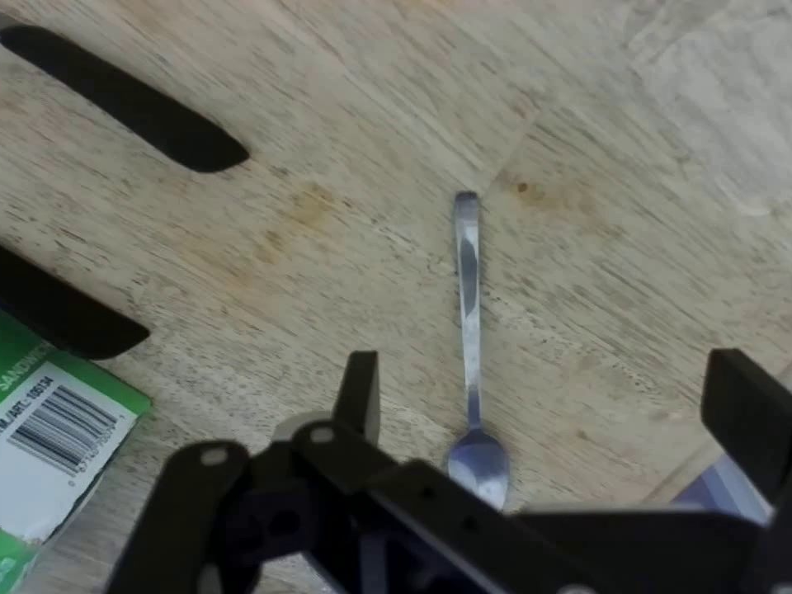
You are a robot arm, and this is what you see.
Could you tell me the width of the barcode?
0.026 meters
